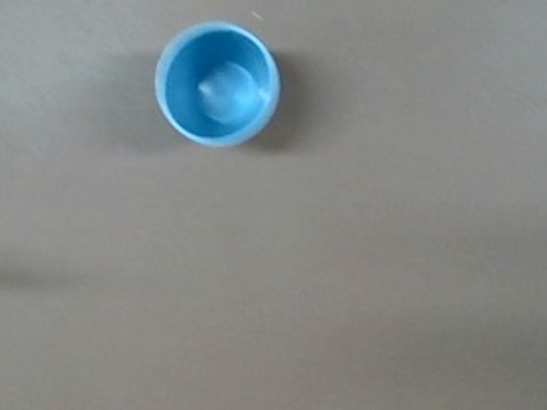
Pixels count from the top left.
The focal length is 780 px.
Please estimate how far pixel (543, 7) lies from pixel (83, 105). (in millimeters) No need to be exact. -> roughly 366 millimetres
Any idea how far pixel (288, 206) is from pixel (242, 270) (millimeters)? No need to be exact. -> roughly 64 millimetres
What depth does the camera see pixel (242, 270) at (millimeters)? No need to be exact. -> roughly 627 millimetres
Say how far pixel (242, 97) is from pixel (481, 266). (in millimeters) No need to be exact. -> roughly 232 millimetres
